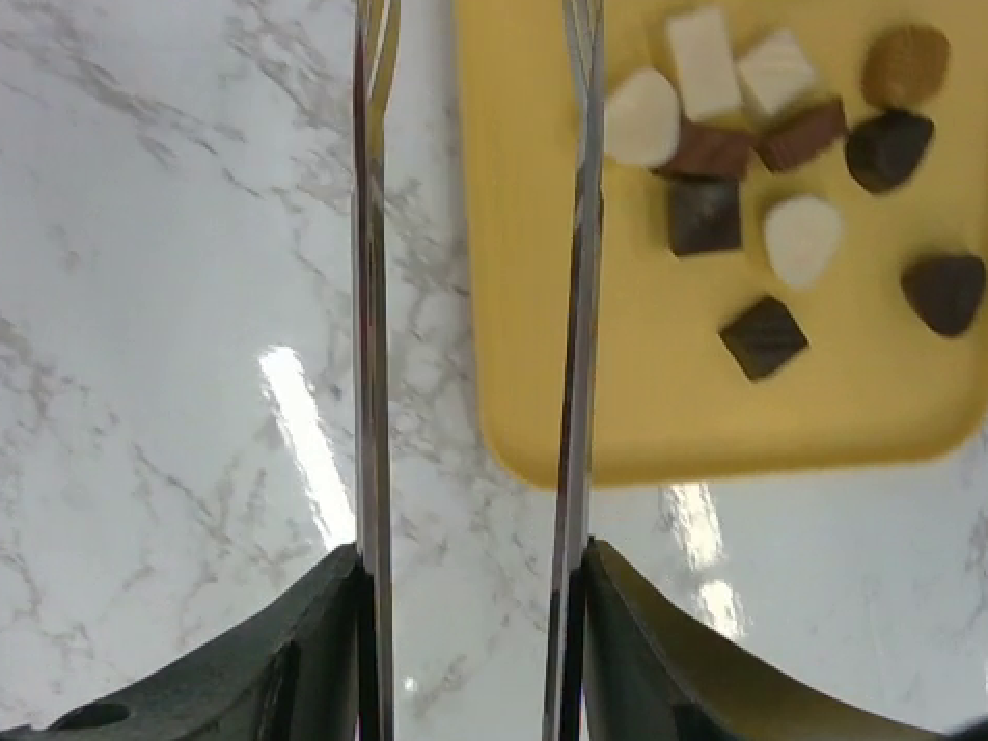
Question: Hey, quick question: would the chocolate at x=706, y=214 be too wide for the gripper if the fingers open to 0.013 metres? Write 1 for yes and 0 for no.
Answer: 1

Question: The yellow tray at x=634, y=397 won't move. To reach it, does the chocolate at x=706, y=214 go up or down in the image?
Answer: down

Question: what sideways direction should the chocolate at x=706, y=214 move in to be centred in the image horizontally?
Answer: left

